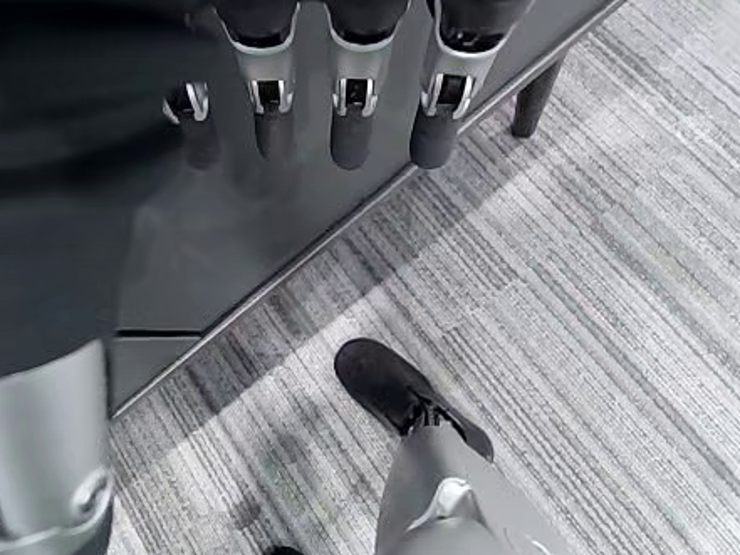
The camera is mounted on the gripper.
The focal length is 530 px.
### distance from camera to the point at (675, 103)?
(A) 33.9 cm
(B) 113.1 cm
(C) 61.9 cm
C

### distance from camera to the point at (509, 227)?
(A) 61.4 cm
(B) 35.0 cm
A

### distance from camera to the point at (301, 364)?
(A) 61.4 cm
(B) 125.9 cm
A

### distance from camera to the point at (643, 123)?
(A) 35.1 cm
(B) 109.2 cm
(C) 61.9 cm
C

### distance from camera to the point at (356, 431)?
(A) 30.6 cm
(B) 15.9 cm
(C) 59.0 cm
C

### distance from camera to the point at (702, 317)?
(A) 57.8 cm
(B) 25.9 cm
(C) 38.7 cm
A

